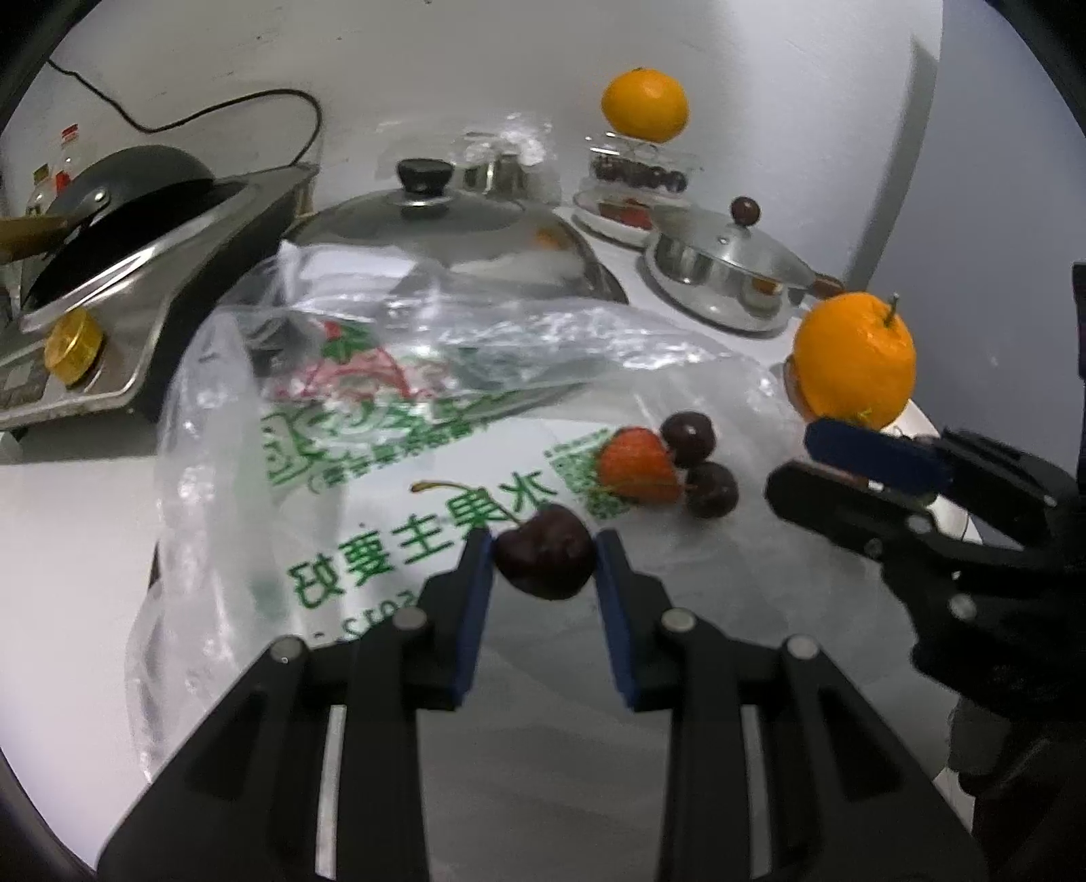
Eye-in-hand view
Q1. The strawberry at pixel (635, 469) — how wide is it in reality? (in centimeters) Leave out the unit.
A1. 3.4

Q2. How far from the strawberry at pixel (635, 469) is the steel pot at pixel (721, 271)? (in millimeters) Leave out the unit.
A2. 206

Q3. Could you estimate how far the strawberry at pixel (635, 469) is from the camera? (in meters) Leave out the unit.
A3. 0.175

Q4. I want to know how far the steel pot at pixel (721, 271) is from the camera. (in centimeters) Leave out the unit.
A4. 28.3

